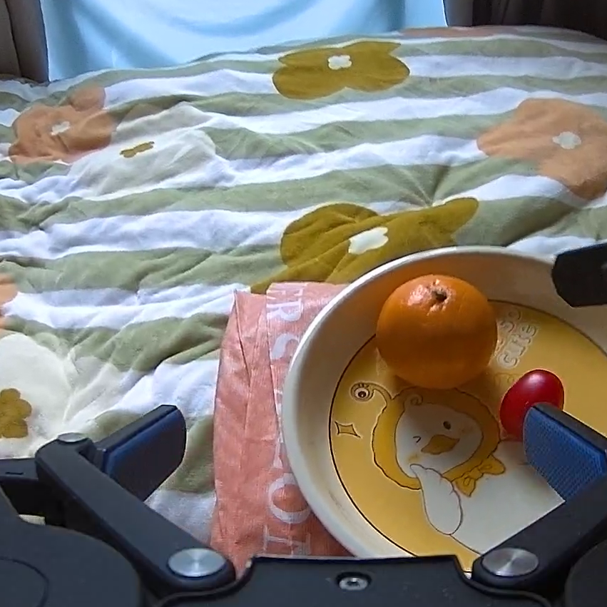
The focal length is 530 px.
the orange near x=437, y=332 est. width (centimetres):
6.0
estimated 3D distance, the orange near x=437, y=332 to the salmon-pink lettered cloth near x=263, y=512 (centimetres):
11.6
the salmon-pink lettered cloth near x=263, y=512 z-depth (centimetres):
22.5
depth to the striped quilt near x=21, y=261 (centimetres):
69.5
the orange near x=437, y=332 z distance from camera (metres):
0.247
